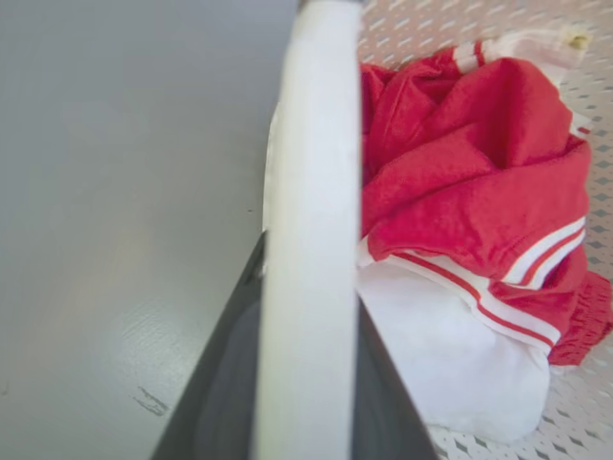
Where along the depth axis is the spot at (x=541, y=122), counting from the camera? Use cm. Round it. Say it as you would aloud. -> thirteen centimetres
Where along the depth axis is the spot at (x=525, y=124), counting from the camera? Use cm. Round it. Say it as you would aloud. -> twelve centimetres
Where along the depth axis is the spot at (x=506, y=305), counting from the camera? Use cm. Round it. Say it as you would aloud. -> fifteen centimetres
